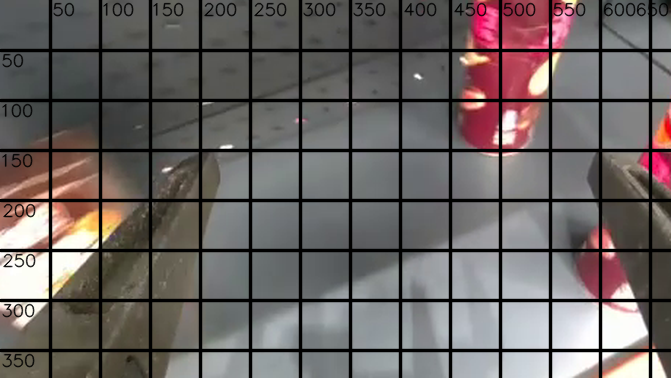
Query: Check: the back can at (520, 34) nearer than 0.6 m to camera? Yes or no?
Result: Yes
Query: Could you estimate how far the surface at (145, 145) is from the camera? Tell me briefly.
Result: Maybe 0.390 m.
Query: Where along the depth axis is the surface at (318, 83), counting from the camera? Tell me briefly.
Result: Approximately 0.416 m.
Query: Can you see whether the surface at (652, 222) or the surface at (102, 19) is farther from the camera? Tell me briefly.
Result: Probably the surface at (102, 19).
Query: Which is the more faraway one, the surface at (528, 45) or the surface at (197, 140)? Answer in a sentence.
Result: The surface at (197, 140) is deeper.
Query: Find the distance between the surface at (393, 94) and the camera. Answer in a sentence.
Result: I'd estimate 0.457 m.
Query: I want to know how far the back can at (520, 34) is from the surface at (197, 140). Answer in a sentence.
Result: It comes to 0.264 m.
